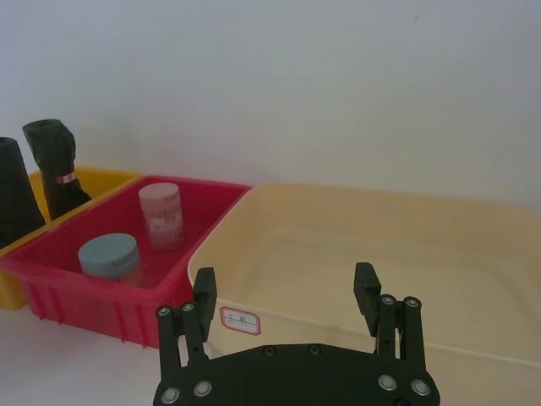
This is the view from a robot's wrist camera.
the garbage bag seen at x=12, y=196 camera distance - 35.8 cm
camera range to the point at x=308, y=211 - 46.5 cm
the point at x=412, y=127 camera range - 39.7 cm
